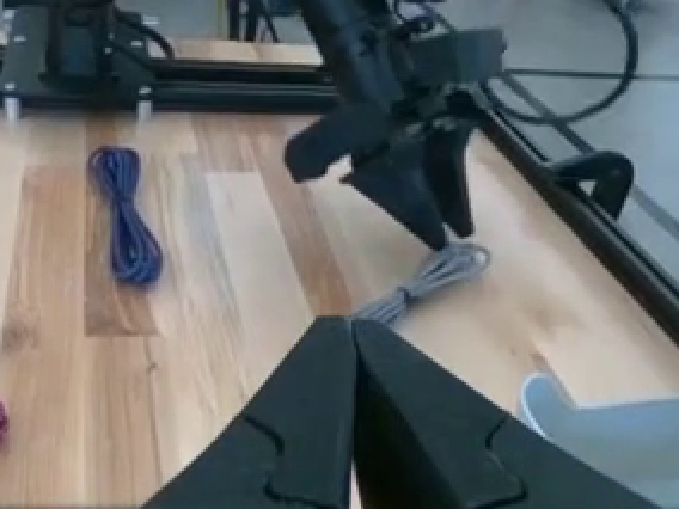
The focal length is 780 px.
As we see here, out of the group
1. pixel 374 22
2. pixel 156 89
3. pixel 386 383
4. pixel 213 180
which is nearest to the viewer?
pixel 386 383

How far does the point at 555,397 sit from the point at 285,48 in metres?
0.524

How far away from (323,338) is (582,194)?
529 mm

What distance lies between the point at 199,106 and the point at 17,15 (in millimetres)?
203

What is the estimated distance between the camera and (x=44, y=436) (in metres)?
0.344

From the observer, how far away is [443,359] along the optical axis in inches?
17.15

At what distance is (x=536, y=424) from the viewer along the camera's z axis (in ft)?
1.047

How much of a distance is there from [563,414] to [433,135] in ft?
0.738

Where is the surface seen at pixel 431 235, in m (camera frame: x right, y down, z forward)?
(0.058, -0.013, 0.503)

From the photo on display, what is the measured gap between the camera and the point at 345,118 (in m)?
0.483

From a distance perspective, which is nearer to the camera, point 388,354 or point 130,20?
point 388,354

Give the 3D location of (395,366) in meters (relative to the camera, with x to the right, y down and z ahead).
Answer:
(0.006, 0.013, 0.090)

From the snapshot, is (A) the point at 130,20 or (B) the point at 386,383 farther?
(A) the point at 130,20

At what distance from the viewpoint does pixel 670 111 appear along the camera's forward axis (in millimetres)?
3144

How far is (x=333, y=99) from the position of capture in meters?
0.674

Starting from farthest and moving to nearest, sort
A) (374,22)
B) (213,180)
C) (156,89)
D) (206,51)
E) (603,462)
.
(206,51) → (156,89) → (213,180) → (374,22) → (603,462)

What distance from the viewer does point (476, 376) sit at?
16.90 inches

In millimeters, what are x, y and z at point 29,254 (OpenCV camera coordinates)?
(-182, 0, 445)

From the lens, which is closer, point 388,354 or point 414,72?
point 388,354

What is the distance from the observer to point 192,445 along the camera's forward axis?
1.167 feet

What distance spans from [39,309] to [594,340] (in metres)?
0.318

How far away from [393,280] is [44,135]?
28.4cm

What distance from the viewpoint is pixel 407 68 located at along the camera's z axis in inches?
19.39
